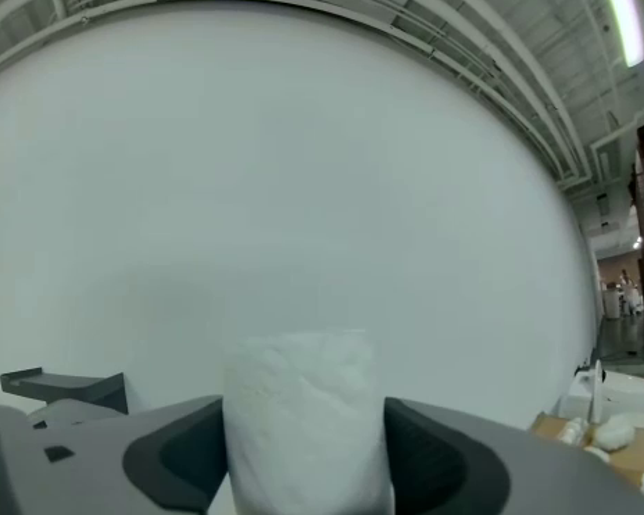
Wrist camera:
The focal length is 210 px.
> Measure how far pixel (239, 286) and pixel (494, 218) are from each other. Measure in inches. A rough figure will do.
~30 inches
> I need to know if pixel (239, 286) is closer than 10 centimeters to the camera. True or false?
false
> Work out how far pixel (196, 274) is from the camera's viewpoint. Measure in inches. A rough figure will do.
~10 inches
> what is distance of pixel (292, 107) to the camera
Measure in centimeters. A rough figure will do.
~43 centimeters
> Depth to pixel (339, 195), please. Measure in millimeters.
~380 millimeters
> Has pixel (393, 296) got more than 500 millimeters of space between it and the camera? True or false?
false
